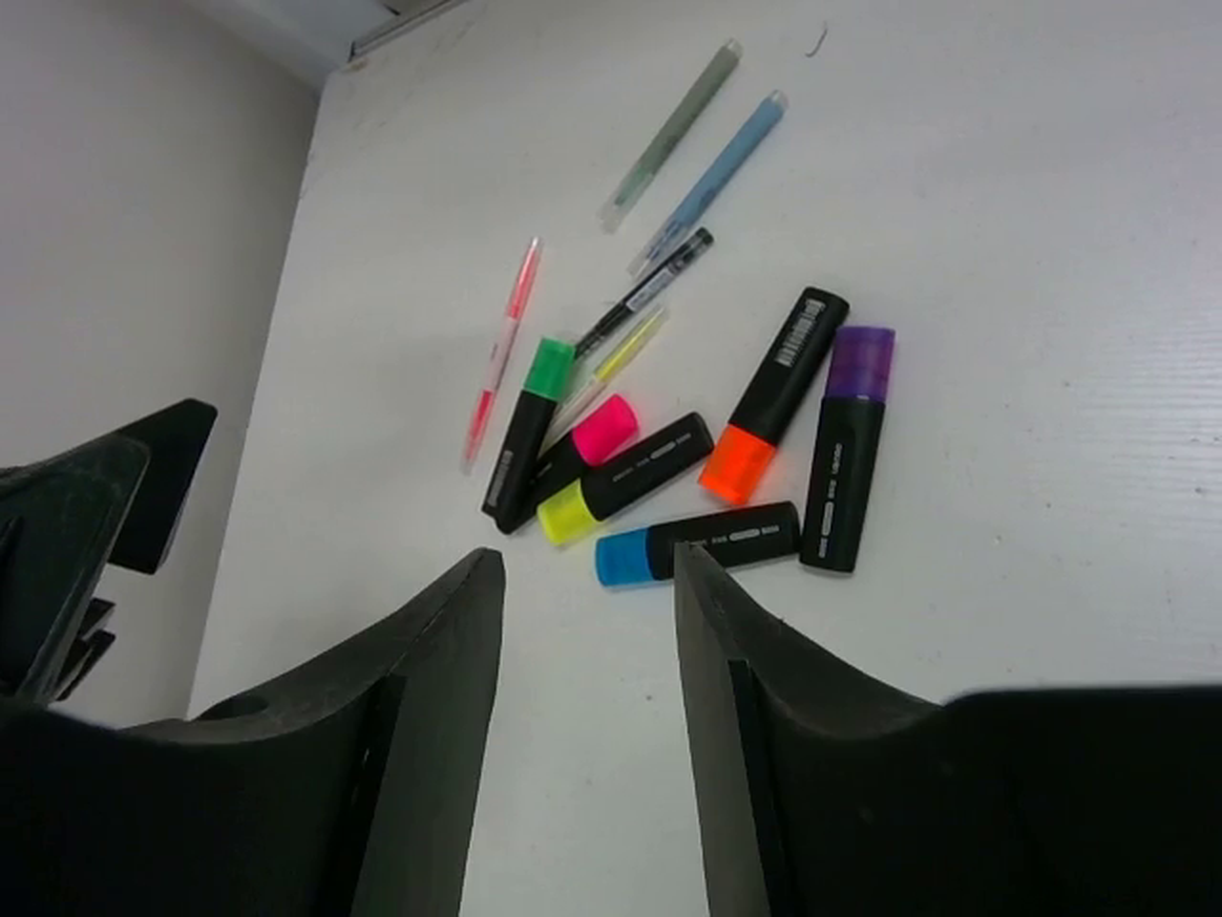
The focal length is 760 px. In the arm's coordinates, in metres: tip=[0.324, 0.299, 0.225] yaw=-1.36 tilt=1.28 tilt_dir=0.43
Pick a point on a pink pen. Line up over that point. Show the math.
Pink pen: pixel (527, 268)
Spot straight below the gripper: (908, 639)
Error right in the picture ≈ -0.198 m
Error up in the picture ≈ 0.243 m
Picture right, in the arm's axes = (cos(yaw), sin(yaw)) = (cos(-1.36), sin(-1.36)) = (0.209, -0.978)
Picture up, in the arm's axes = (-sin(yaw), cos(yaw)) = (0.978, 0.209)
Move = error right · picture right + error up · picture up = -0.198 · (0.209, -0.978) + 0.243 · (0.978, 0.209) = (0.196, 0.244) m
New position = tip + move = (0.324, 0.299) + (0.196, 0.244) = (0.520, 0.543) m
Distance to move = √(0.196² + 0.244²) = 0.313 m
Lined up already (within 0.02 m)? 0.313 ≥ 0.02, so no
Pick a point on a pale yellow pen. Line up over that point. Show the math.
Pale yellow pen: pixel (655, 314)
Spot straight below the gripper: (908, 639)
Error right in the picture ≈ -0.104 m
Error up in the picture ≈ 0.177 m
Picture right, in the arm's axes = (cos(yaw), sin(yaw)) = (cos(-1.36), sin(-1.36)) = (0.209, -0.978)
Picture up, in the arm's axes = (-sin(yaw), cos(yaw)) = (0.978, 0.209)
Move = error right · picture right + error up · picture up = -0.104 · (0.209, -0.978) + 0.177 · (0.978, 0.209) = (0.151, 0.139) m
New position = tip + move = (0.324, 0.299) + (0.151, 0.139) = (0.475, 0.438) m
Distance to move = √(0.151² + 0.139²) = 0.205 m
Lined up already (within 0.02 m)? 0.205 ≥ 0.02, so no
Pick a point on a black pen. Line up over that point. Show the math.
Black pen: pixel (663, 276)
Spot straight below the gripper: (908, 639)
Error right in the picture ≈ -0.096 m
Error up in the picture ≈ 0.195 m
Picture right, in the arm's axes = (cos(yaw), sin(yaw)) = (cos(-1.36), sin(-1.36)) = (0.209, -0.978)
Picture up, in the arm's axes = (-sin(yaw), cos(yaw)) = (0.978, 0.209)
Move = error right · picture right + error up · picture up = -0.096 · (0.209, -0.978) + 0.195 · (0.978, 0.209) = (0.171, 0.135) m
New position = tip + move = (0.324, 0.299) + (0.171, 0.135) = (0.495, 0.434) m
Distance to move = √(0.171² + 0.135²) = 0.218 m
Lined up already (within 0.02 m)? 0.218 ≥ 0.02, so no
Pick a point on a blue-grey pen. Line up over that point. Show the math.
Blue-grey pen: pixel (770, 113)
Spot straight below the gripper: (908, 639)
Error right in the picture ≈ -0.026 m
Error up in the picture ≈ 0.262 m
Picture right, in the arm's axes = (cos(yaw), sin(yaw)) = (cos(-1.36), sin(-1.36)) = (0.209, -0.978)
Picture up, in the arm's axes = (-sin(yaw), cos(yaw)) = (0.978, 0.209)
Move = error right · picture right + error up · picture up = -0.026 · (0.209, -0.978) + 0.262 · (0.978, 0.209) = (0.251, 0.080) m
New position = tip + move = (0.324, 0.299) + (0.251, 0.080) = (0.575, 0.379) m
Distance to move = √(0.251² + 0.080²) = 0.263 m
Lined up already (within 0.02 m)? 0.263 ≥ 0.02, so no
